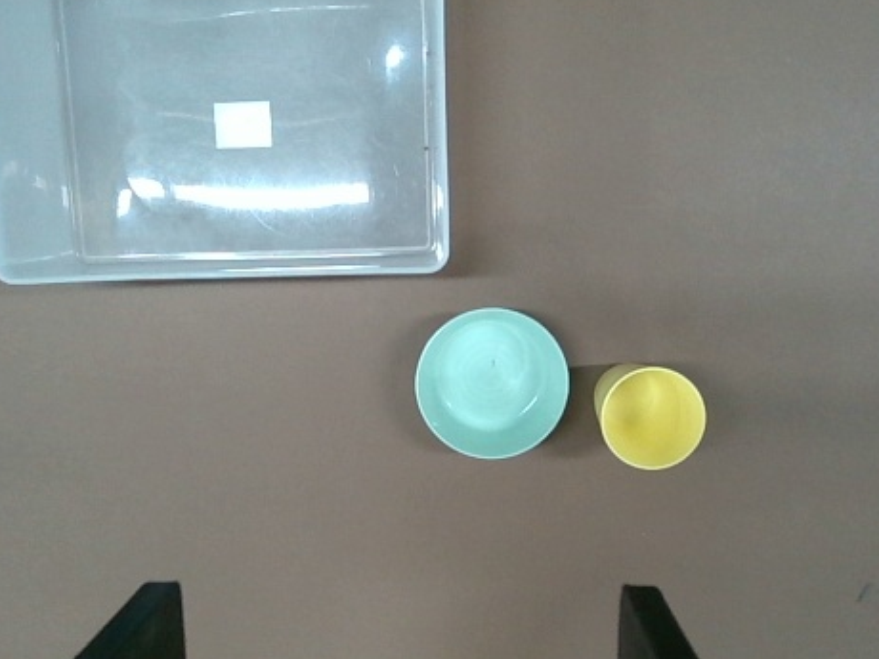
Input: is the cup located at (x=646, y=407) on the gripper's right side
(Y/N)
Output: Y
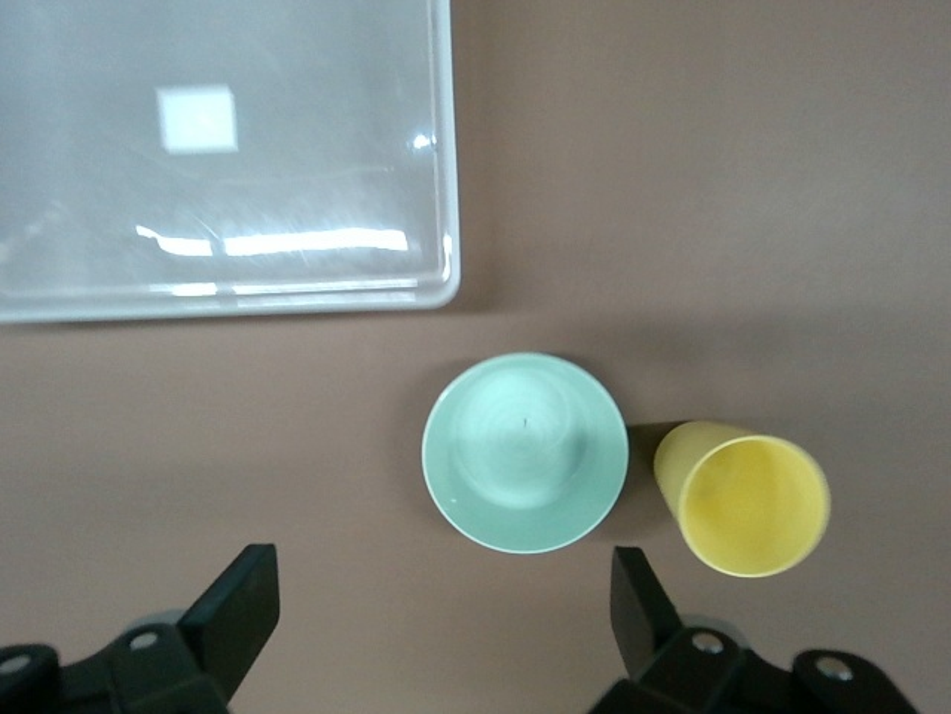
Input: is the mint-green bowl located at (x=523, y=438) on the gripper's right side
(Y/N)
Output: Y
